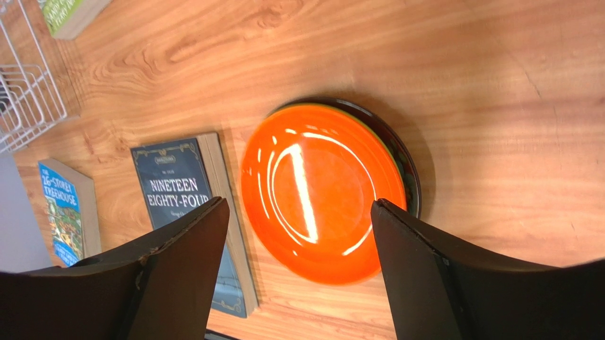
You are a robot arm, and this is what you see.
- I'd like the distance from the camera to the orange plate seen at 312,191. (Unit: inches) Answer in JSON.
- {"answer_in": 10.0}
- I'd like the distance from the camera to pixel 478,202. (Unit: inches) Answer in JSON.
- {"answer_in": 8.4}
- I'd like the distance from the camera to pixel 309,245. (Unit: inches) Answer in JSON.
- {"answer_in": 10.3}
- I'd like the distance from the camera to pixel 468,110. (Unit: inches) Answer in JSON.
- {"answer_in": 8.0}
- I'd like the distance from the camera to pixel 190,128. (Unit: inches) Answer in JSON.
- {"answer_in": 13.4}
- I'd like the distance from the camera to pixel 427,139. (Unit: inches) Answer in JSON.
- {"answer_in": 8.7}
